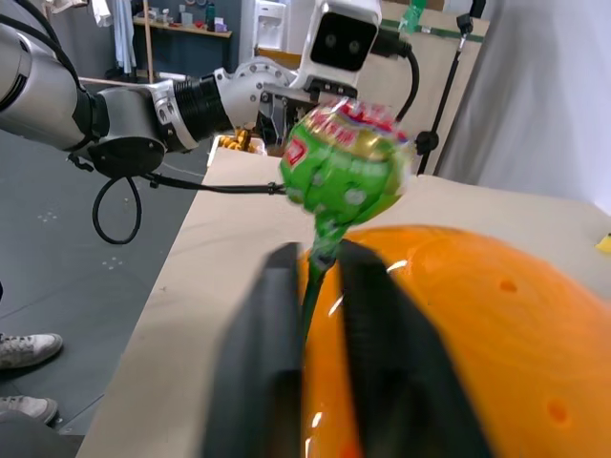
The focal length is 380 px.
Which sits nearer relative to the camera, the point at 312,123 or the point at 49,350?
the point at 312,123

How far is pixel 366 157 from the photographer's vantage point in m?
0.084

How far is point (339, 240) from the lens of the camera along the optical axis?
0.092 m

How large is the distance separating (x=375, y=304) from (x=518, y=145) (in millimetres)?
1143

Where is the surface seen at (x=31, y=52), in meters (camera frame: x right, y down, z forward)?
(-0.183, -0.122, 0.254)

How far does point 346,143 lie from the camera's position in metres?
0.085

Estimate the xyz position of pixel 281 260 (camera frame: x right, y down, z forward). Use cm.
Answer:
(-0.4, 0.7, 8.5)

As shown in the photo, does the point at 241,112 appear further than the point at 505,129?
No

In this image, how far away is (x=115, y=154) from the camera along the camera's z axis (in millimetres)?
319

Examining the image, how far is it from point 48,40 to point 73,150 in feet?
0.273

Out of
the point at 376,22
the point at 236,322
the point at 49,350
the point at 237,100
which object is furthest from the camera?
the point at 49,350

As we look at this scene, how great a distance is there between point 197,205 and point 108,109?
0.211 metres

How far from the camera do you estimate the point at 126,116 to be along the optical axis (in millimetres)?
311

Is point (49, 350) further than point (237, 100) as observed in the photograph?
Yes

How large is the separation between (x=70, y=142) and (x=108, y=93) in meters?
0.053

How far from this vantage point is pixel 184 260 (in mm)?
398

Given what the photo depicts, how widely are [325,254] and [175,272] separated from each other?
31.7 cm

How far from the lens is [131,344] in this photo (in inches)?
11.88

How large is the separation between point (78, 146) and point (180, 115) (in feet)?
0.285

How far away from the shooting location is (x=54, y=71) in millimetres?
267

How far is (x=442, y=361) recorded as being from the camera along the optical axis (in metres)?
0.065

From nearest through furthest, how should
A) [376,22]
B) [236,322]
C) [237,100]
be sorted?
[236,322] < [376,22] < [237,100]

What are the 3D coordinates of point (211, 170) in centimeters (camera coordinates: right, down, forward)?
(-14.3, -9.6, 61.6)
